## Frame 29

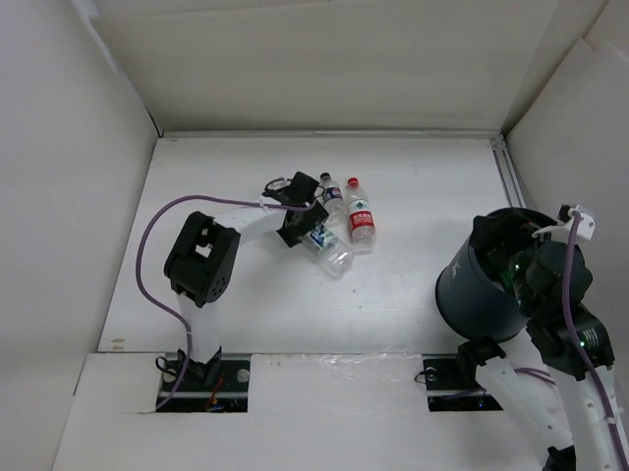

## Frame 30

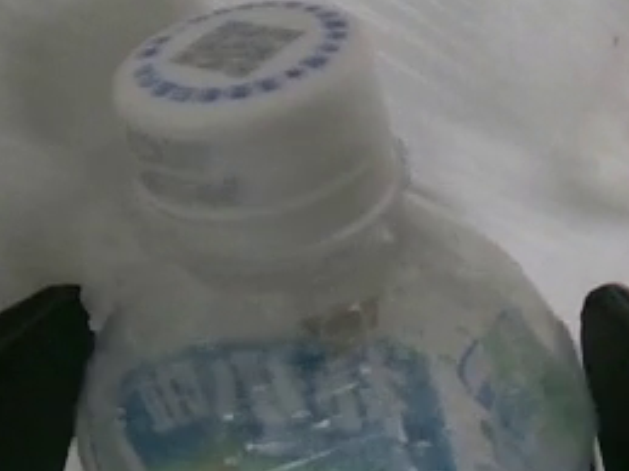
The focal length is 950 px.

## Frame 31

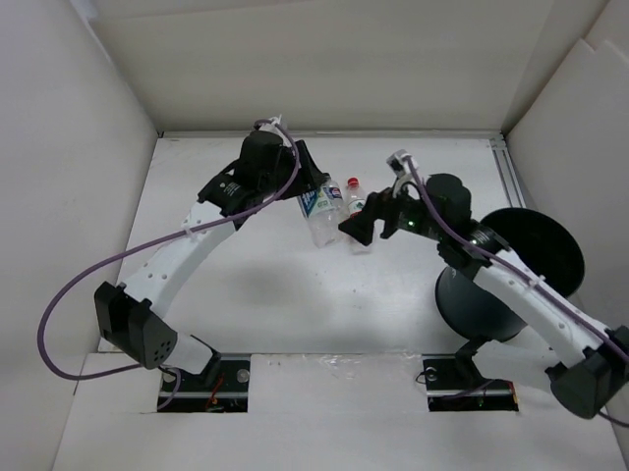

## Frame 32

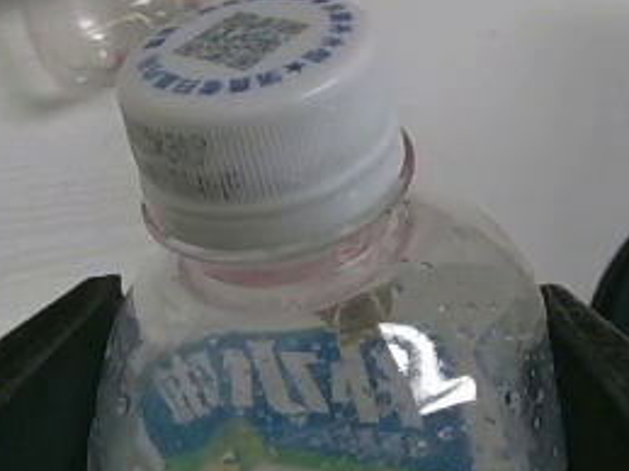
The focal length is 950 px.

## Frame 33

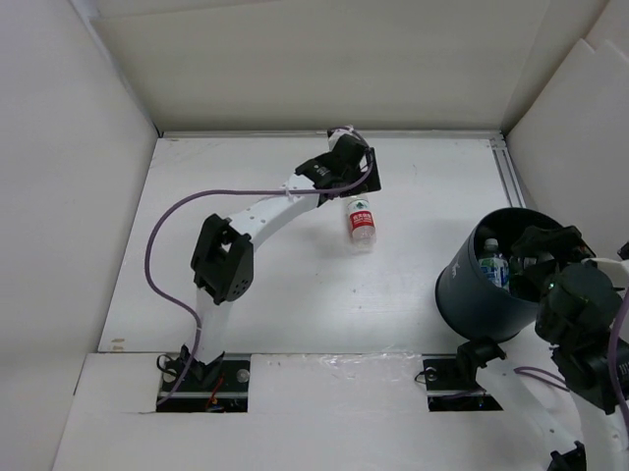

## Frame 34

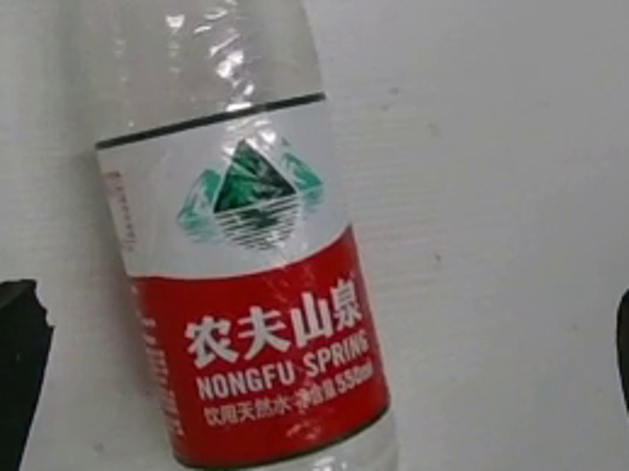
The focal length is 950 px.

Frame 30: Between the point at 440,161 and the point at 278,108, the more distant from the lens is the point at 440,161.
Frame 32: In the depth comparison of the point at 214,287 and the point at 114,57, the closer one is the point at 214,287.
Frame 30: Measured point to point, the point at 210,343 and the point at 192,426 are 0.4 inches apart.
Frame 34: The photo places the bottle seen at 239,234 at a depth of 9.4 inches.
